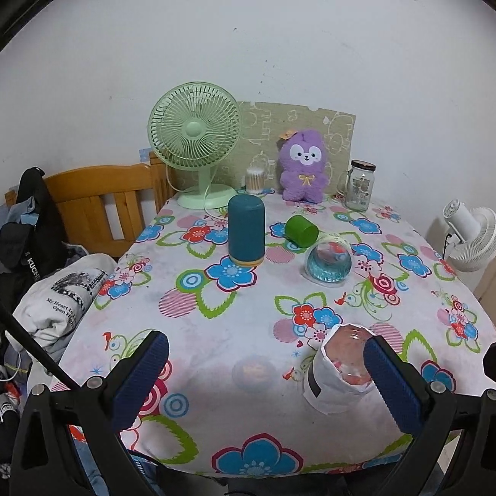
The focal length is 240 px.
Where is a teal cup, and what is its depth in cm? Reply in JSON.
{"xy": [246, 234], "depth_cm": 35.3}
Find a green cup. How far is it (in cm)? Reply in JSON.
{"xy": [301, 230], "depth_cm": 41.8}
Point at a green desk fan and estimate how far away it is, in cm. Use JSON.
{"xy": [195, 142], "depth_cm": 44.2}
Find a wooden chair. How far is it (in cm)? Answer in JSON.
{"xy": [123, 205], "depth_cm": 68.7}
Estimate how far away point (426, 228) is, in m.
0.809
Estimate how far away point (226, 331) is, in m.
0.277
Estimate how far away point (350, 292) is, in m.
0.342
